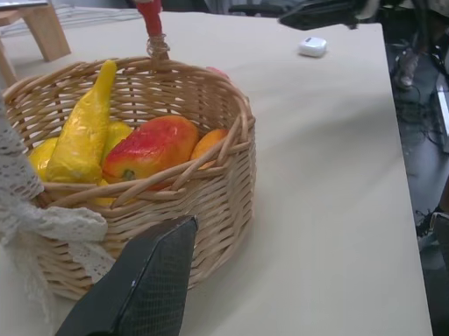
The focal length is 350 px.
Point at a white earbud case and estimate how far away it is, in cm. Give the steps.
Pixel: (313, 45)
Edge pixels: (299, 45), (327, 49)
Span in pixels = sqrt((327 - 299)^2 + (49 - 45)^2) = 28 px
Physical span: about 5.2 cm
Distance from the camera = focal length * physical span / span in pixels = 350 * 5.2 / 28 = 65.0 cm
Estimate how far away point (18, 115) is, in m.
0.256
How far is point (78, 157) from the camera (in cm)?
22.3
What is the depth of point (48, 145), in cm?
26.2
